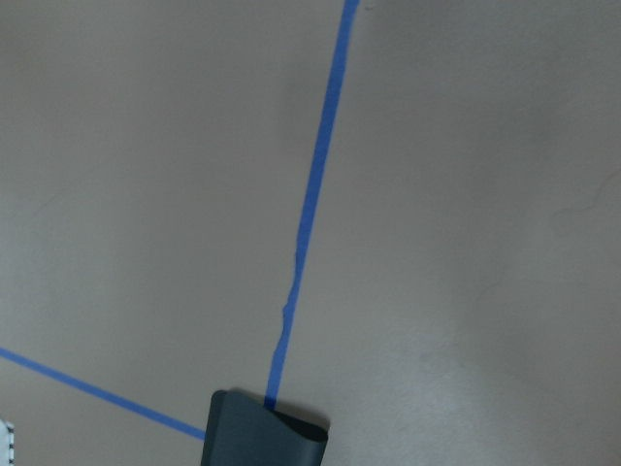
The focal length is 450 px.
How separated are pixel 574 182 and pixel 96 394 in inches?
17.03

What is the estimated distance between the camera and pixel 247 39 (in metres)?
0.312

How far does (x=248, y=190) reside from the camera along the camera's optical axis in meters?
0.334

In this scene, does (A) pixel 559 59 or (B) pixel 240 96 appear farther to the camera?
(B) pixel 240 96

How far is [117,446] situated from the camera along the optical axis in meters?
0.424

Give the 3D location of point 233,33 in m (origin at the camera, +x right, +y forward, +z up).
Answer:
(-0.054, 0.314, 0.139)

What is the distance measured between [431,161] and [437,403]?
0.174 m

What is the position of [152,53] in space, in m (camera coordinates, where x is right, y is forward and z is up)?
(-0.118, 0.335, 0.133)

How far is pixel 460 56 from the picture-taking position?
277 mm

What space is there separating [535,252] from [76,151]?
0.359 metres

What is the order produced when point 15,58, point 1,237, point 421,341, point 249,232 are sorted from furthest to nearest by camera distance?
point 1,237 > point 15,58 > point 249,232 > point 421,341

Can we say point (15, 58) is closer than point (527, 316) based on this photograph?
No

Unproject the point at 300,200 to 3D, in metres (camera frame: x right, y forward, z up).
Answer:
(-0.008, 0.324, 0.022)

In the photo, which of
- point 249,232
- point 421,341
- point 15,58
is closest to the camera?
point 421,341

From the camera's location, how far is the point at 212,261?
35.5cm

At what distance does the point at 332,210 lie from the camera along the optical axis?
31.9 centimetres

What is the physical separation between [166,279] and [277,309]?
0.100 metres

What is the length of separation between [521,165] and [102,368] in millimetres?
387

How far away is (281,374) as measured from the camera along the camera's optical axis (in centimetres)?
35.7

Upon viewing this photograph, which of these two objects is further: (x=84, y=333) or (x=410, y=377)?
(x=84, y=333)

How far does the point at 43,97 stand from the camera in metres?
0.371

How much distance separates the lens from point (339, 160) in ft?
1.019

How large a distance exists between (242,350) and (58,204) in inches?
8.05
